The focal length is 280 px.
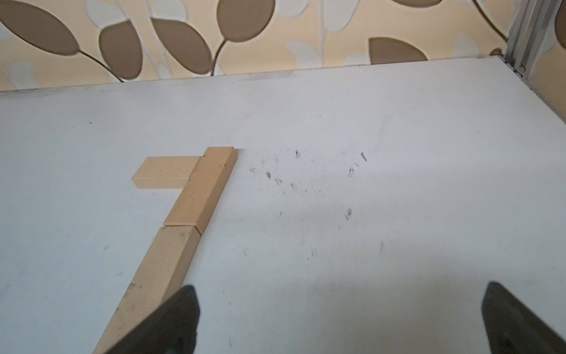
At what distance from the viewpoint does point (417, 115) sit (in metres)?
0.31

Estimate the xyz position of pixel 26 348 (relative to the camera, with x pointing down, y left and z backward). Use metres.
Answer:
(0.102, 0.163, -0.229)

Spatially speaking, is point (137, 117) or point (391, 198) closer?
point (391, 198)

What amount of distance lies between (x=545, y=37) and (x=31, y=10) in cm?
75.7

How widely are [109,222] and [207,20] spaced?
0.30 m

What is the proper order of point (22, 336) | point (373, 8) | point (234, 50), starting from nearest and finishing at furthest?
point (22, 336) < point (373, 8) < point (234, 50)

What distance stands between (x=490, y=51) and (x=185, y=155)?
47.7cm

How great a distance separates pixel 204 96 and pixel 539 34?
0.51 m

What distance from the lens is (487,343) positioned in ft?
0.53

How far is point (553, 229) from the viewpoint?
0.629ft

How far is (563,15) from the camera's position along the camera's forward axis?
295 millimetres

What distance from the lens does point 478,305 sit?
0.17m

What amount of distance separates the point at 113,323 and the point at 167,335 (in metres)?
0.16

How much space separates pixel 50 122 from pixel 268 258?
1.322 ft

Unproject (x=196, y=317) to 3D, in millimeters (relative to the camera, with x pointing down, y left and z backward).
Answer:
(44, 28, -108)

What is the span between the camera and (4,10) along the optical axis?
46.1 cm

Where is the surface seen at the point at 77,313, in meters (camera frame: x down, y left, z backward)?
(0.087, 0.141, -0.238)

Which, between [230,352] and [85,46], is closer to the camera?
[230,352]

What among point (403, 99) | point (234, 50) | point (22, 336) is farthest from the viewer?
point (234, 50)

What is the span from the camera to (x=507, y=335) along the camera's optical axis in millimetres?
77

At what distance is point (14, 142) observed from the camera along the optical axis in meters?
0.43

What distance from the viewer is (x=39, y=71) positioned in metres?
0.52

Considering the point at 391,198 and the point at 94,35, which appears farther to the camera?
the point at 94,35
